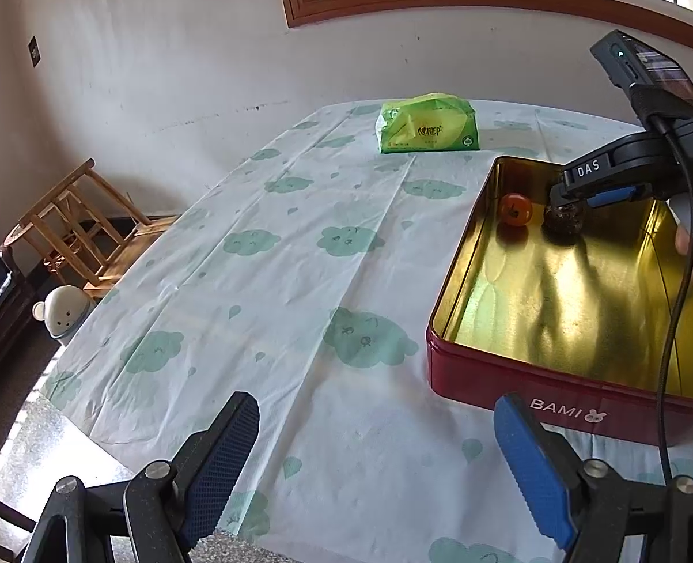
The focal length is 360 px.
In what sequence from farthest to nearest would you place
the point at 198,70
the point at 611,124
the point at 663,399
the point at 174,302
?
the point at 198,70, the point at 611,124, the point at 174,302, the point at 663,399

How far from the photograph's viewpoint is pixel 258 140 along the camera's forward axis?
1.176m

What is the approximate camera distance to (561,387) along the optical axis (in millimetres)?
142

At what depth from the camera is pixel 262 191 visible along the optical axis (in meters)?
0.447

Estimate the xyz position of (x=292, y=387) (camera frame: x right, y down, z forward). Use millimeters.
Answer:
(-36, 68, 220)

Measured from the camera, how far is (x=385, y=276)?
0.920ft

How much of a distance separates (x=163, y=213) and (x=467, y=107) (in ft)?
5.620

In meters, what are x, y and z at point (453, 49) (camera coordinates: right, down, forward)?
(0.260, -0.603, 0.742)

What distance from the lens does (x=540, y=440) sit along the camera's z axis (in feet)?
0.251

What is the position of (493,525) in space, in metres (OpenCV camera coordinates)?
(0.071, 0.120, 0.133)

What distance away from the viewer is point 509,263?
0.265 m

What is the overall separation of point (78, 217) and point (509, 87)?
57.99 inches

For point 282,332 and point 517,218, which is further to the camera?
point 517,218

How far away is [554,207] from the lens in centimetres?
27.5

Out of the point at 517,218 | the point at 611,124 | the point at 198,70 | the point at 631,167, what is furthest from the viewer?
the point at 198,70

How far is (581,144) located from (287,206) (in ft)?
1.464

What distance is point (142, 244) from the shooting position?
3.742 ft

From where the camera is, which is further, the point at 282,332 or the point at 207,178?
the point at 207,178

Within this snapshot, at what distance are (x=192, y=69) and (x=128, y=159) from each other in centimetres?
73.9

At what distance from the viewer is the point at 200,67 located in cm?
103.8

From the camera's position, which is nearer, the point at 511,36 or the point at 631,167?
the point at 631,167

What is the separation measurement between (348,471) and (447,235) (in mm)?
217

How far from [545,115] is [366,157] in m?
0.373
